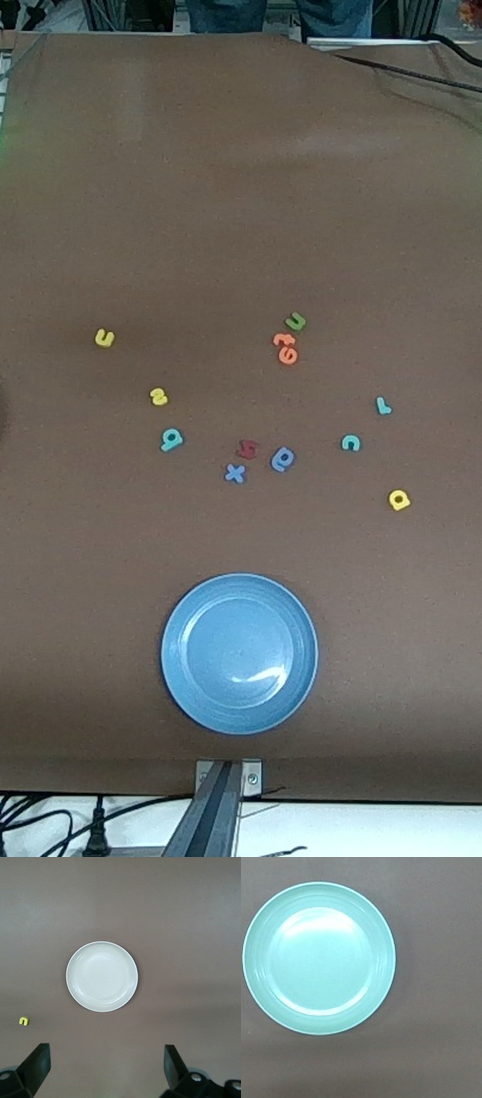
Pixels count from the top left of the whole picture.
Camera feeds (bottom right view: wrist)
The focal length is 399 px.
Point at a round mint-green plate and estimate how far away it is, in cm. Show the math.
Pixel: (318, 958)
Endpoints: (242, 958), (395, 958)
Apparent size = 395 - 242 = 153 px
Actual size ~ 19.6 cm
Depth = focal length * actual size / apparent size = 399 * 19.6 / 153 = 51.1 cm
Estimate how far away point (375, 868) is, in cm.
52.4
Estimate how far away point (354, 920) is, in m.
0.52
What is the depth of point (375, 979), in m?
0.53
